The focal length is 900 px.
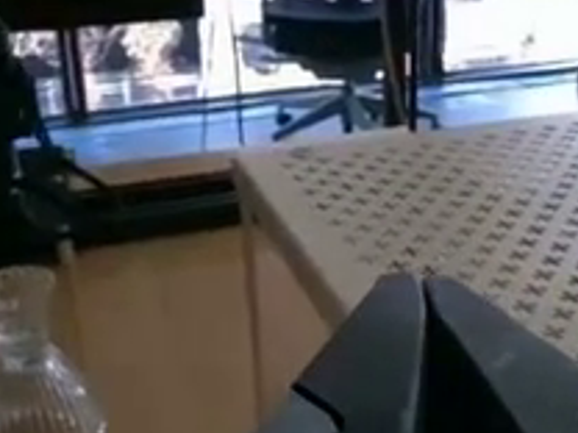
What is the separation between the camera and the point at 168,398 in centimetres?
51.5

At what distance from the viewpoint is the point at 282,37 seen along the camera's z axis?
10.295 feet

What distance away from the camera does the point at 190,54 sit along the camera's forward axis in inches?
139.91

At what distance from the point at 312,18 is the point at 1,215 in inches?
97.41

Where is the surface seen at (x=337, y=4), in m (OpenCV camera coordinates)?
(0.177, -0.764, 3.181)

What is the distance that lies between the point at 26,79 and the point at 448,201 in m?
0.40

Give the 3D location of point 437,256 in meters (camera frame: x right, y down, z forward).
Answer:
(0.051, 0.013, 0.303)

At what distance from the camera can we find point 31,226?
2.203 ft

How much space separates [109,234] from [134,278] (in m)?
0.07

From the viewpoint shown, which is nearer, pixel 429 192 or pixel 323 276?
pixel 323 276

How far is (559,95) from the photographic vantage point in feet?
11.98

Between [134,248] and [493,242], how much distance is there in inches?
17.11

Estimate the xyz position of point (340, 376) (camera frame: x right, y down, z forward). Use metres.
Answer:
(0.004, 0.013, 0.077)

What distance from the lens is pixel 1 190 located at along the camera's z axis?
664 millimetres

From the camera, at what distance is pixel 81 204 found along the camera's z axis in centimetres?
73.7

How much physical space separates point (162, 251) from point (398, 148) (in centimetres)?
32.8

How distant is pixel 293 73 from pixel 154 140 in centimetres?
64.6

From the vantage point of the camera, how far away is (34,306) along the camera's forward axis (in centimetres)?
45.3

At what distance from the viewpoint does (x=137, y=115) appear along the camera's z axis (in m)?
3.59
